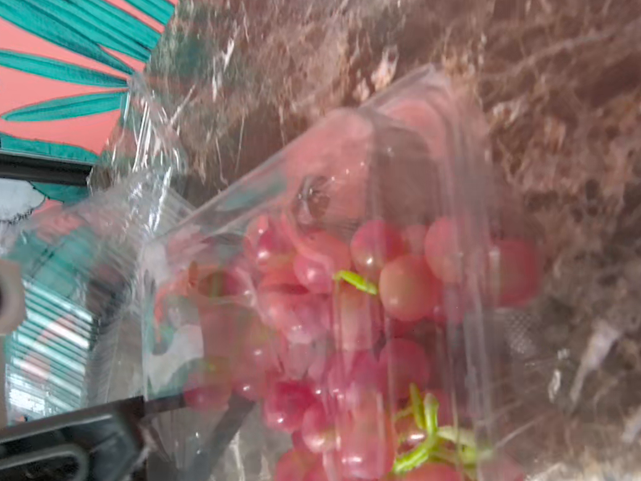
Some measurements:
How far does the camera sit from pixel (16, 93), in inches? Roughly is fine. ~22in
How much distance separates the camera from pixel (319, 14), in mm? ~217mm
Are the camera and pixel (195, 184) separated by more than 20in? No
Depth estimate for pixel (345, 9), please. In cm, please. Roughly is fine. ~20cm
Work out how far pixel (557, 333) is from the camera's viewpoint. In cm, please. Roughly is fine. ~11cm
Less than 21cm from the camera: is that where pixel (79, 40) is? No
